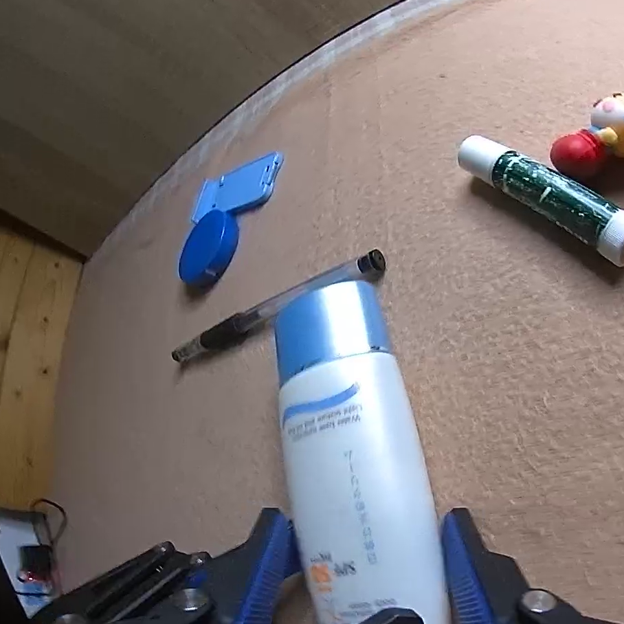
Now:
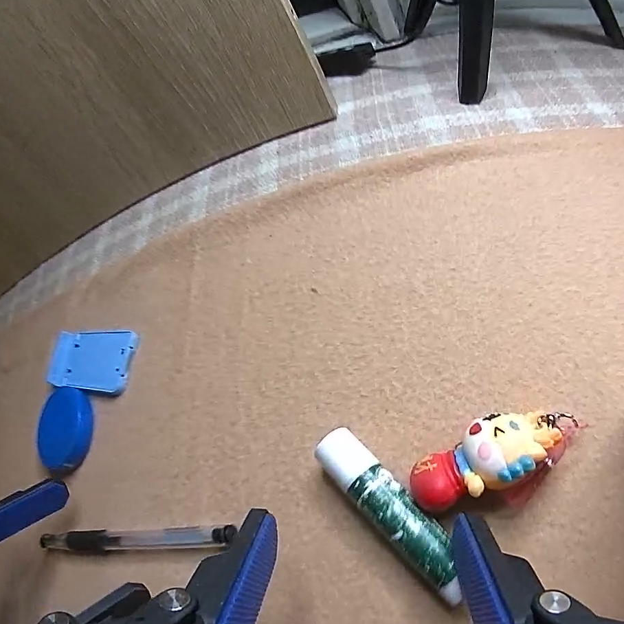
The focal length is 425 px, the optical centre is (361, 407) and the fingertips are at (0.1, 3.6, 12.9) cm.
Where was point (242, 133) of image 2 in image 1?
[356, 7]
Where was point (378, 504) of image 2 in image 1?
[522, 171]
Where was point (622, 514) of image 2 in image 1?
out of view
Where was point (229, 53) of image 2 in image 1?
out of view
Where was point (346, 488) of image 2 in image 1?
[490, 173]
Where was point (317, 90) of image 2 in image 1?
out of view
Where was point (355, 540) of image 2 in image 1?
[506, 233]
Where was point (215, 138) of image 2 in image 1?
[333, 14]
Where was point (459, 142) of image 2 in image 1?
out of view
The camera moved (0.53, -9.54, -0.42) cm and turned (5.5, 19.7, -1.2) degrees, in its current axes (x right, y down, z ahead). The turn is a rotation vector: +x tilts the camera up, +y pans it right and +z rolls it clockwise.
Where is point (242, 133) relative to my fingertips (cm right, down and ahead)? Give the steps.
Match in image 1: (356, 7)
Lens distortion: too large to triangulate
Depth by eye ≈ 22.2 cm
Right of the camera ≈ -7.6 cm
Down from the camera ≈ -17.5 cm
From the fingertips = (right, down, depth) − fingertips = (-7.6, -17.5, 22.2) − (0.1, 3.6, 12.9) = (-7.7, -21.1, 9.3) cm
Would the fingertips close on that exact spot? no
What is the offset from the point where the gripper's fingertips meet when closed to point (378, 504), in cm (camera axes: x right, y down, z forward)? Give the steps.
Match in image 1: (522, 171)
Lens distortion: too large to triangulate
Depth by eye ≈ 13.7 cm
Right of the camera = (x − centre x) × depth / focal length = (378 − 361) × 13.7 / 425 = 0.5 cm
Down from the camera = (y − centre y) × depth / focal length = (504 − 407) × 13.7 / 425 = 3.1 cm
From the fingertips = (right, down, depth) − fingertips = (0.5, 3.1, 13.7) − (0.1, 3.6, 12.9) = (0.4, -0.5, 0.8) cm
Would the fingertips close on that exact spot? maybe
